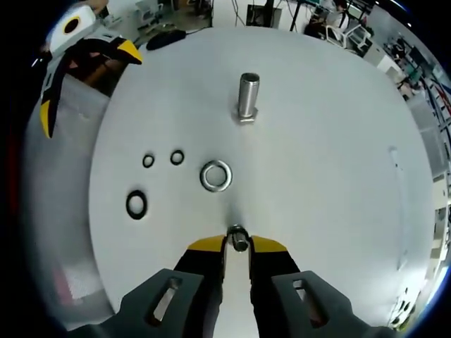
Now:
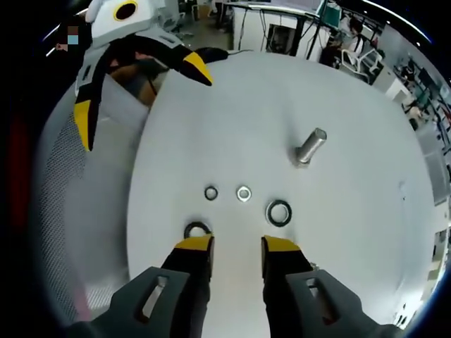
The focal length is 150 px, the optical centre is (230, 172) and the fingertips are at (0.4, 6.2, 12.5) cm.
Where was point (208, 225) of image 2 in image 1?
[145, 194]
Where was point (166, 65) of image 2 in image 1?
[109, 57]
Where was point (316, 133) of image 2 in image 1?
[244, 77]
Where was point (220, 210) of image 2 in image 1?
[156, 177]
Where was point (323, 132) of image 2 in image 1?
[252, 74]
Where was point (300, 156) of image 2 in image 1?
[241, 111]
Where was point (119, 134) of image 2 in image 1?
[83, 123]
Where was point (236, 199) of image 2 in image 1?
[171, 164]
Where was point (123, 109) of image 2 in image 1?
[85, 101]
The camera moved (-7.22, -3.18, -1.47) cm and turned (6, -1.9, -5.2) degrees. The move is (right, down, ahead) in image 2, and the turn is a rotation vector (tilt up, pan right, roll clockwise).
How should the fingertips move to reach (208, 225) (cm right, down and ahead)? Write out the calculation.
Same point in image 1: (145, 194)
Lens distortion: too large to triangulate
Depth by eye ≈ 17.1 cm
Right of the camera ≈ -2.7 cm
Down from the camera ≈ 6.5 cm
Offset = (right, down, depth) - fingertips = (-2.7, 6.5, 17.1) - (0.4, 6.2, 12.5) = (-3.1, 0.3, 4.6) cm
Between the fingers? no
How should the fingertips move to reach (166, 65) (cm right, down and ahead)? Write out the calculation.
Same point in image 1: (109, 57)
Lens distortion: too large to triangulate
Depth by eye ≈ 13.6 cm
Right of the camera ≈ -7.8 cm
Down from the camera ≈ -13.0 cm
Offset = (right, down, depth) - fingertips = (-7.8, -13.0, 13.6) - (0.4, 6.2, 12.5) = (-8.2, -19.2, 1.1) cm
Between the fingers? no
